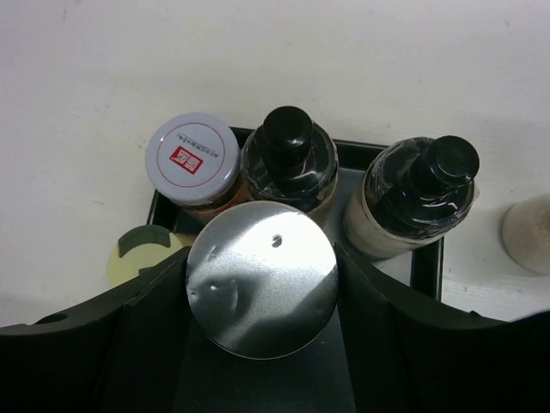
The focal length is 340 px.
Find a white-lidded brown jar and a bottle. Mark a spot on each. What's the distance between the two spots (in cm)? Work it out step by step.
White-lidded brown jar: pixel (193, 152), depth ≈ 21.4 cm
Bottle: pixel (289, 167), depth ≈ 18.3 cm
Offset across the image ≈ 6.1 cm
Depth offset = 21.4 - 18.3 = 3.1 cm
Straight-line distance = √(offset across the image² + depth offset²) = √(6.1² + 3.1²) = 6.8 cm
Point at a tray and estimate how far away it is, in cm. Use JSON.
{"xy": [308, 380], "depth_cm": 26.6}
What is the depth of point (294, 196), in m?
0.192
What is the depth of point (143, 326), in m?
0.088
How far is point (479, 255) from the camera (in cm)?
28.3
